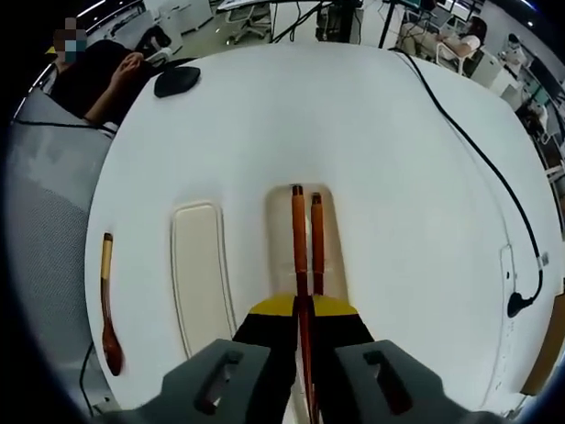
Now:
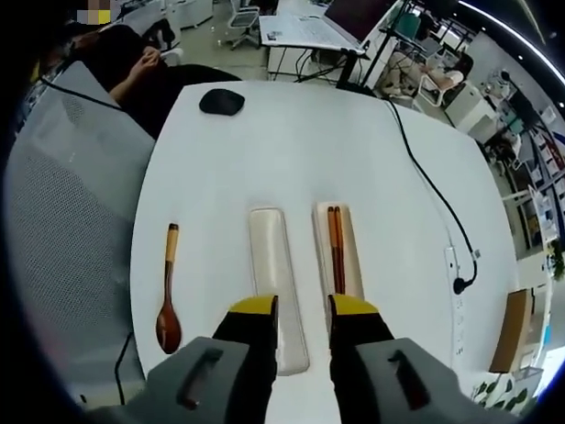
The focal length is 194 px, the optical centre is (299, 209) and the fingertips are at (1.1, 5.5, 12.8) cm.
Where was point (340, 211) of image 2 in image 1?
[321, 196]
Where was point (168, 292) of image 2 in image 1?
[106, 314]
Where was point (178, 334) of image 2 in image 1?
[119, 358]
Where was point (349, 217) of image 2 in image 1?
[332, 202]
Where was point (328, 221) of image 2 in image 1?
[292, 207]
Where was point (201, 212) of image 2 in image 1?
[132, 216]
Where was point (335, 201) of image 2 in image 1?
[310, 181]
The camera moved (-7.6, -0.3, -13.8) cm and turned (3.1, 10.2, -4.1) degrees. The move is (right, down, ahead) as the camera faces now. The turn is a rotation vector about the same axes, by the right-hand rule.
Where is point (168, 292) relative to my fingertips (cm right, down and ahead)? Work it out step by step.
Match in image 1: (106, 314)
Lens distortion: too large to triangulate
Estimated depth ≈ 20.3 cm
Right of the camera ≈ -17.9 cm
Down from the camera ≈ 11.3 cm
From the fingertips = (right, down, depth) - fingertips = (-17.9, 11.3, 20.3) - (1.1, 5.5, 12.8) = (-19.0, 5.8, 7.5) cm
Between the fingers? no
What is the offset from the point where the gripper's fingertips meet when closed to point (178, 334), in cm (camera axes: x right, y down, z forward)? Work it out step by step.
Match in image 1: (119, 358)
Lens distortion: too large to triangulate
Estimated depth ≈ 18.0 cm
Right of the camera ≈ -16.1 cm
Down from the camera ≈ 16.6 cm
From the fingertips = (right, down, depth) - fingertips = (-16.1, 16.6, 18.0) - (1.1, 5.5, 12.8) = (-17.2, 11.1, 5.2) cm
Between the fingers? no
